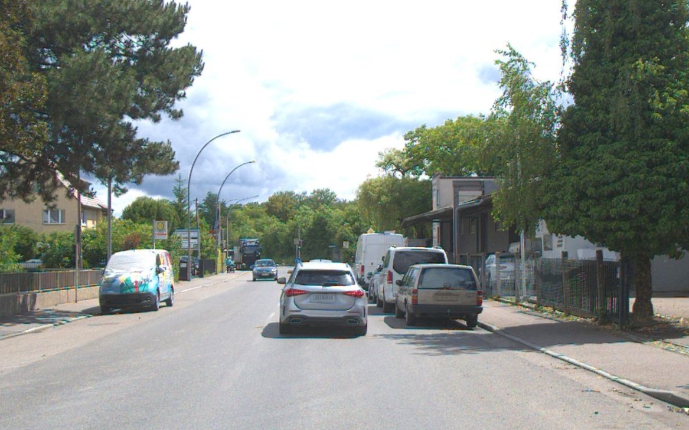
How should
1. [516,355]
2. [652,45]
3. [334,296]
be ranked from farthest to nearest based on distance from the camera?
[652,45] → [334,296] → [516,355]

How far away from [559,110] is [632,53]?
1.86 m

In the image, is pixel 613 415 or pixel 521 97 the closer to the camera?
pixel 613 415

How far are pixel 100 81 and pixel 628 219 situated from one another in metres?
12.9

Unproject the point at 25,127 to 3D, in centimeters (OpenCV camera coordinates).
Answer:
(-855, -222, 2554)

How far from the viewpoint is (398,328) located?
21.6 meters

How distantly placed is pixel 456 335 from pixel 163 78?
1161 centimetres

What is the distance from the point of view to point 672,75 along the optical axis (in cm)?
1996

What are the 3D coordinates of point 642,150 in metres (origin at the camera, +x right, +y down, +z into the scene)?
(6.00, -1.23, 19.34)

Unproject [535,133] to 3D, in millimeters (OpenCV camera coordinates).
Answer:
(4064, -1650, 20431)

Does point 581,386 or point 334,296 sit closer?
point 581,386

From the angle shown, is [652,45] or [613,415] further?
[652,45]

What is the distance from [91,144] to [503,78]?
12169 millimetres

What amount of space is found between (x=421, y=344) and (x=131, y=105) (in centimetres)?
1195

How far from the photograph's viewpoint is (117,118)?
24.7m

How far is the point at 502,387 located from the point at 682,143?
8.88 metres

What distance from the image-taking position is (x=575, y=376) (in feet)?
42.8

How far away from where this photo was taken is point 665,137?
2037 centimetres

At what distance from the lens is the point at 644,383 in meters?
12.0

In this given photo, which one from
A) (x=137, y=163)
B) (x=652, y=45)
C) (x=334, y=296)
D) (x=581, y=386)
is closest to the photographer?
(x=581, y=386)

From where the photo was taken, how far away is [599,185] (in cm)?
1930

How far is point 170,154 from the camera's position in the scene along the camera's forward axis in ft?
94.8

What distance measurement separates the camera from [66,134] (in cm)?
2888
